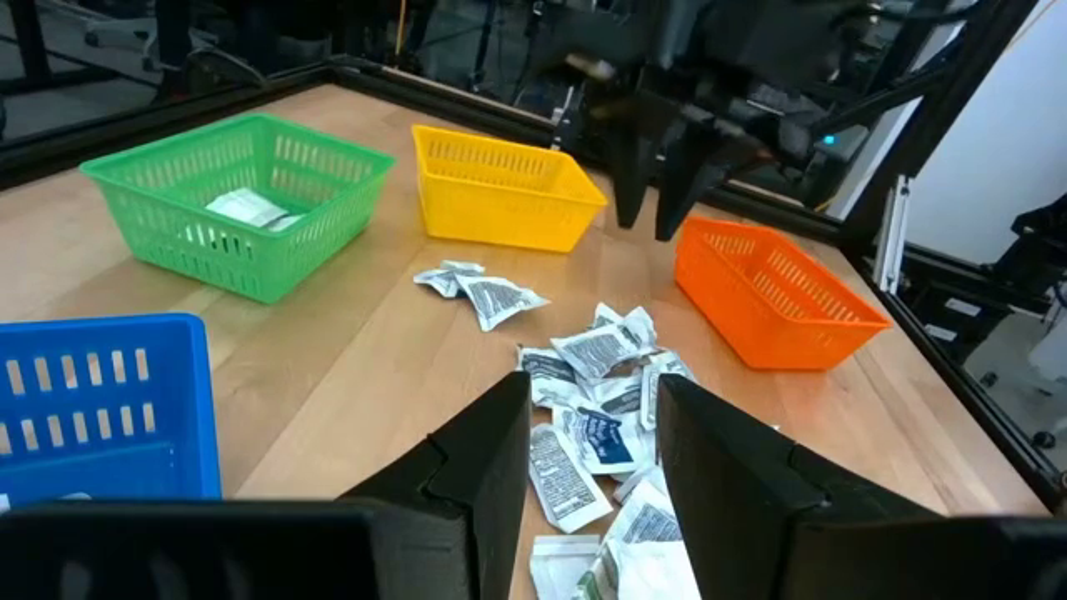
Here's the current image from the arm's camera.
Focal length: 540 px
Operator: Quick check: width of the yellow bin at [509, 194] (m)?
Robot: approximately 0.144 m
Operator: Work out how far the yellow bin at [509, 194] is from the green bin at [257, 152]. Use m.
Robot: approximately 0.189 m
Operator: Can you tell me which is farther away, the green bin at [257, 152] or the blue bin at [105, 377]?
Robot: the green bin
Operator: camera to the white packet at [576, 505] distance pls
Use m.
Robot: approximately 0.242 m
